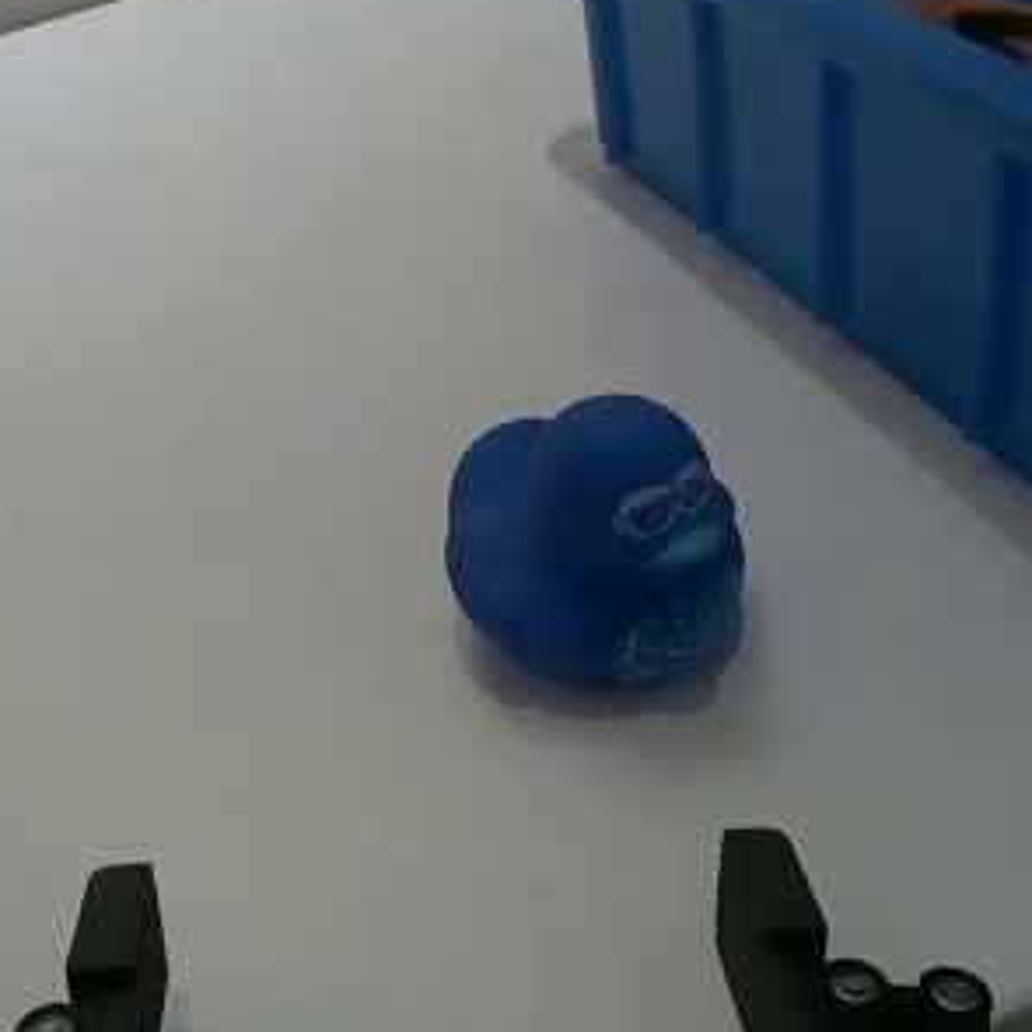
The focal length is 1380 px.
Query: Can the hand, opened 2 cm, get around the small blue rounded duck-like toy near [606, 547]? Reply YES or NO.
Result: NO
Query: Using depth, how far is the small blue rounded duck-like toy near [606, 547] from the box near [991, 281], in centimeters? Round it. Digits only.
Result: 8
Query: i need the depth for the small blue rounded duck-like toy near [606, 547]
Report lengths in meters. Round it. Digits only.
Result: 0.20
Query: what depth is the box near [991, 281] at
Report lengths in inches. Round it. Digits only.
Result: 9
